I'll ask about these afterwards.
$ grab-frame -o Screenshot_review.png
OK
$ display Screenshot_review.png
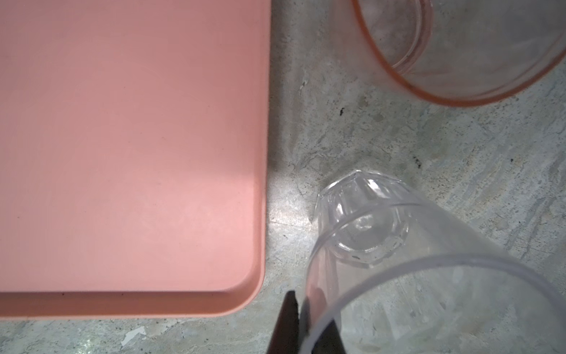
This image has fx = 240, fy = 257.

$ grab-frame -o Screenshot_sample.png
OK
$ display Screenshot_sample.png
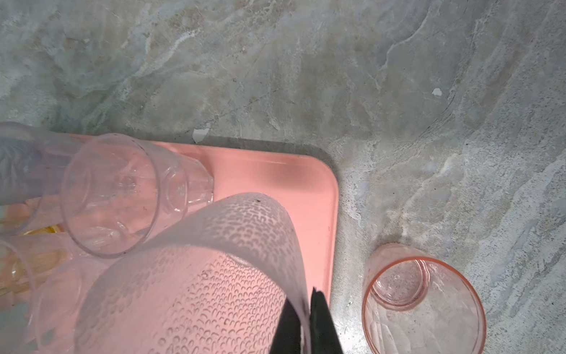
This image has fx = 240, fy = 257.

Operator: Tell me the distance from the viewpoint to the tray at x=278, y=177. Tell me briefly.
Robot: Roughly 255mm from the viewpoint.
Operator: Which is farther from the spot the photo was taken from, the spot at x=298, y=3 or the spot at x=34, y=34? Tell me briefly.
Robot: The spot at x=34, y=34 is the farther one.
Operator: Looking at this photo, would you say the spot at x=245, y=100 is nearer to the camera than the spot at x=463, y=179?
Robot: nope
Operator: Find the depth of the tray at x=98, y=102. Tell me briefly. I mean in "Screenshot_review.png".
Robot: It's 140mm away.
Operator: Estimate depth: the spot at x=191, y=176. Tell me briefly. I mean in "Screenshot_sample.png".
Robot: Roughly 226mm from the viewpoint.
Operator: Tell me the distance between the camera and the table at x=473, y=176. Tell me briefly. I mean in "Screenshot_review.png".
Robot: About 160mm.
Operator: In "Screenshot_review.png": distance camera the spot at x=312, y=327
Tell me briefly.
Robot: The spot at x=312, y=327 sits about 76mm away.
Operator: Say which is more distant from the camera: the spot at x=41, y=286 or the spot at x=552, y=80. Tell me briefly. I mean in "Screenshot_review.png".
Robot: The farther one is the spot at x=41, y=286.
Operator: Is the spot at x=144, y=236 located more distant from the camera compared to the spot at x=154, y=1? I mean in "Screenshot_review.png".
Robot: yep
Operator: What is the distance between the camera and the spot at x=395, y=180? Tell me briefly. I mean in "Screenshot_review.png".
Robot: It's 158mm away.
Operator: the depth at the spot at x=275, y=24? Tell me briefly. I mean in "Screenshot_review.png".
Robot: 131mm, roughly.
